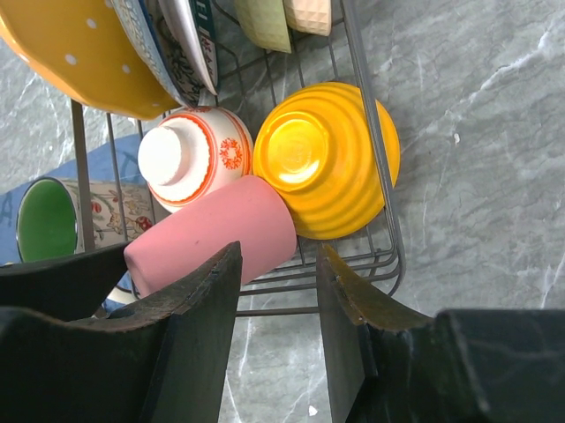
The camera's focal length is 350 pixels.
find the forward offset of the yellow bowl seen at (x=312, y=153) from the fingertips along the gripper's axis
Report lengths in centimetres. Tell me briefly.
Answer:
About 9.9 cm, forward only.
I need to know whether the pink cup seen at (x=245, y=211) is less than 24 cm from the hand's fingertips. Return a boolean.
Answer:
true
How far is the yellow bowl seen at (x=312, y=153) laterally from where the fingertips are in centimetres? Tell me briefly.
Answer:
That's 2.0 cm right.
